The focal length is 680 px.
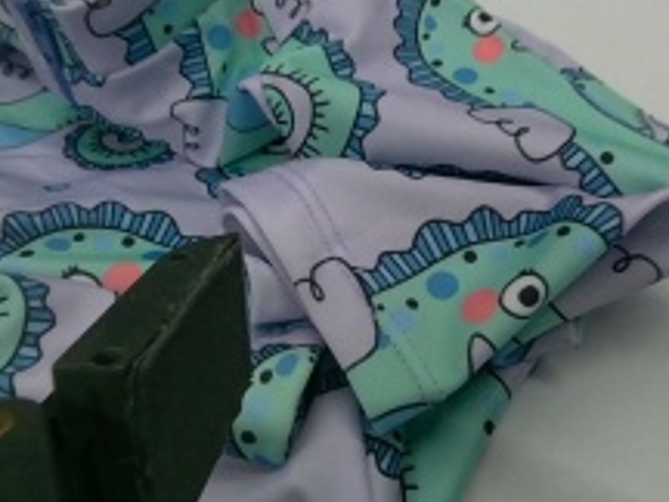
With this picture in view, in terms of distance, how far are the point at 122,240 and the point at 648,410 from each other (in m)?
0.126

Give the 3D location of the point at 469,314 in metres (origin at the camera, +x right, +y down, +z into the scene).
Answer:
(0.026, 0.012, 0.129)

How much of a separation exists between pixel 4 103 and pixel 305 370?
15.8 cm

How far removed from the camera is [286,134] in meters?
0.166

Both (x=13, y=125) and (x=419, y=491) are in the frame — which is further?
(x=13, y=125)

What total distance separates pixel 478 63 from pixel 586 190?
0.048m

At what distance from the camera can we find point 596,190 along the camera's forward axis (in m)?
0.136

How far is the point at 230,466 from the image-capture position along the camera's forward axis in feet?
0.439

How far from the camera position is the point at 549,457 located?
0.137m

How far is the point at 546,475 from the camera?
13.5cm

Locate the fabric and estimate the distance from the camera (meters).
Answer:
(459, 311), 0.131 meters

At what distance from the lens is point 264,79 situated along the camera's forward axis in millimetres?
167

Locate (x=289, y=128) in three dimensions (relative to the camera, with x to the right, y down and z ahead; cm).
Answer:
(-1.0, -3.0, 16.5)

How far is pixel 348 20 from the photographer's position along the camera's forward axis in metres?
0.177

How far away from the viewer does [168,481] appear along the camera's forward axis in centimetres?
7.4

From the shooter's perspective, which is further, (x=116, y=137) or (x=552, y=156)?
(x=116, y=137)

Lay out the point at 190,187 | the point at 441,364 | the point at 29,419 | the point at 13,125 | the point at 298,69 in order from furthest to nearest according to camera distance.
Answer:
1. the point at 13,125
2. the point at 190,187
3. the point at 298,69
4. the point at 441,364
5. the point at 29,419
